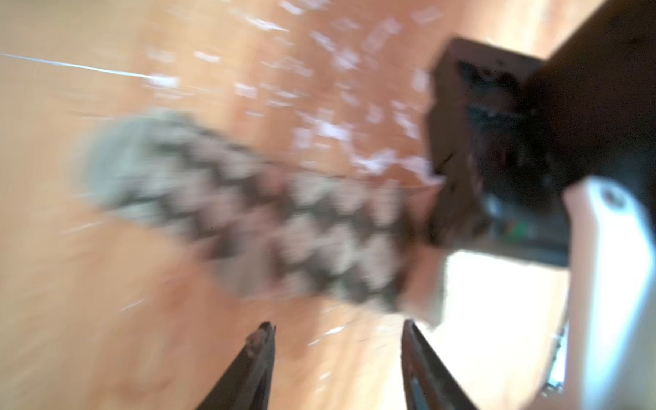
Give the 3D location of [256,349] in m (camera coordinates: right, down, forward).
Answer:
(-0.022, 0.042, 0.079)

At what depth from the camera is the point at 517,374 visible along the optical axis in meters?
0.169

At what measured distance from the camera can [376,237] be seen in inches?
7.01

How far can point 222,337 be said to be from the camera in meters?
0.201

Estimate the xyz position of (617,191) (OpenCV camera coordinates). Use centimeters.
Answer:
(7.2, -0.3, 5.9)

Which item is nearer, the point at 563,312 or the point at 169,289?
the point at 563,312

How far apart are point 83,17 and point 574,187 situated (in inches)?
14.47

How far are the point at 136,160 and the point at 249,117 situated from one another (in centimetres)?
9.7

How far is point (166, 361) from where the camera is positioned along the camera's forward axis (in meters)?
0.208

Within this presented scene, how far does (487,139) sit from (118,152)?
25.8cm

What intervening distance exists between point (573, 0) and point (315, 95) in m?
0.193

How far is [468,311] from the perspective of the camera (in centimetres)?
17.4

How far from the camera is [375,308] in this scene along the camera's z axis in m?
0.183

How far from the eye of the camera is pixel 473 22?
0.571 ft

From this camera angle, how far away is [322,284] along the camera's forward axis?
0.604ft

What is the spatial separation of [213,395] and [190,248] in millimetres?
165

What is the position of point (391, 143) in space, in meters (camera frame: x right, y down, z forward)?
(0.048, -0.043, 0.182)

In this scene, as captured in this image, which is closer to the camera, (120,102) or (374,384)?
(374,384)

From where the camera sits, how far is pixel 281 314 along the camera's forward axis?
193 millimetres

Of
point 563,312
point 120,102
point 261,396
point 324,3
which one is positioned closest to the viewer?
point 261,396

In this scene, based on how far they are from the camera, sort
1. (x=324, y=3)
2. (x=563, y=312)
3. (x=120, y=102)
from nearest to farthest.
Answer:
(x=563, y=312) → (x=324, y=3) → (x=120, y=102)

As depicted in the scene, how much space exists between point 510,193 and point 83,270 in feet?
1.010
